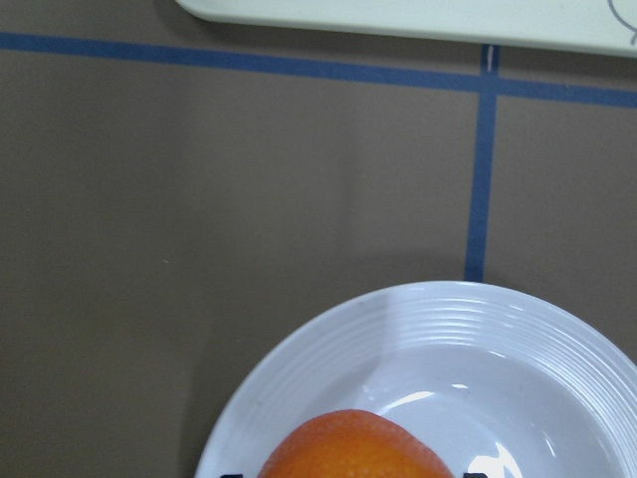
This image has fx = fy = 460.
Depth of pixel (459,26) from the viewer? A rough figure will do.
roughly 25 cm
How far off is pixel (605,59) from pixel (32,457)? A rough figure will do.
roughly 37 cm
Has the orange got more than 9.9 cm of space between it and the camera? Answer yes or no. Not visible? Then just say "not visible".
yes
